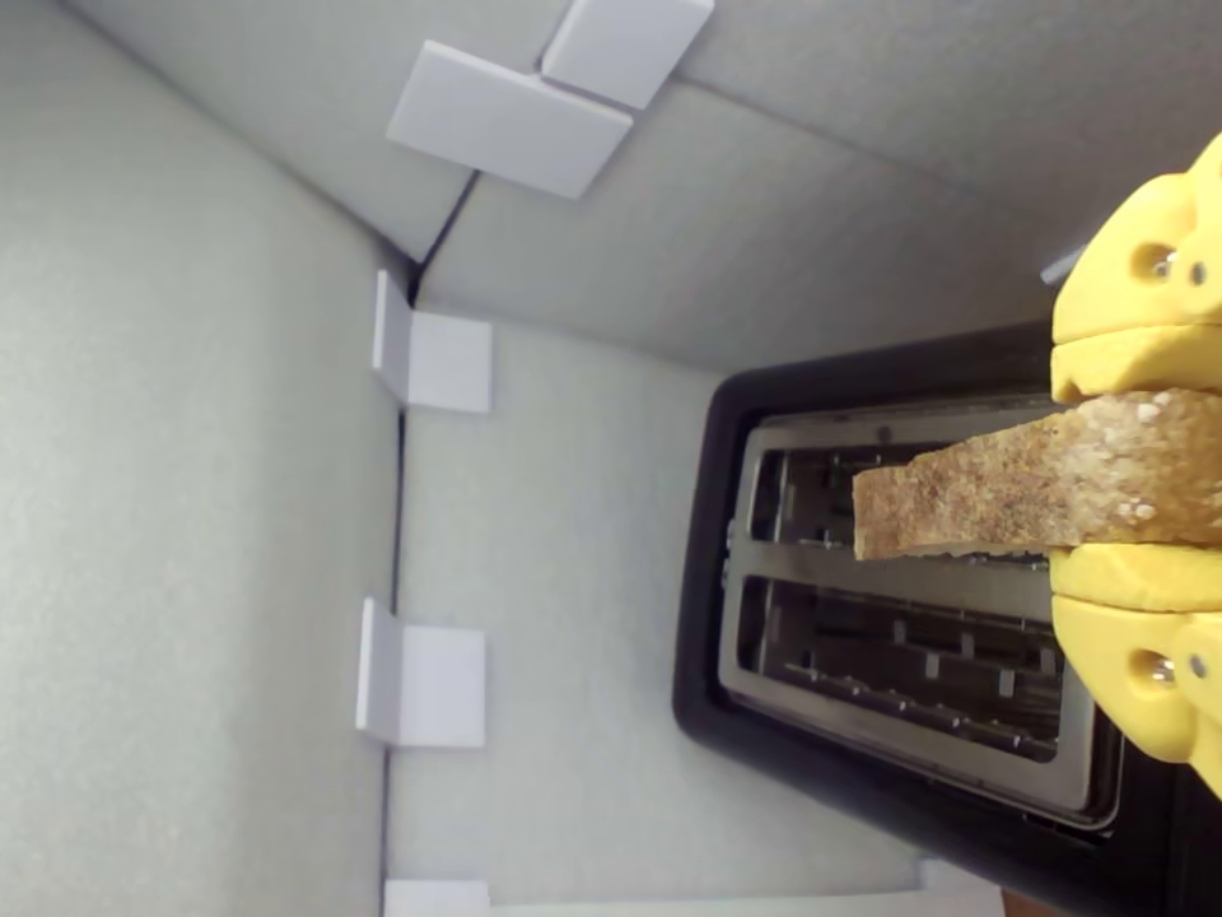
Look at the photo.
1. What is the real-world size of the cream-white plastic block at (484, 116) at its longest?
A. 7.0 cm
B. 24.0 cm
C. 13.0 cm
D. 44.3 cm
C. 13.0 cm
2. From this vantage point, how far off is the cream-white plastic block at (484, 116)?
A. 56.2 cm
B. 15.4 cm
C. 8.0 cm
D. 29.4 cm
A. 56.2 cm
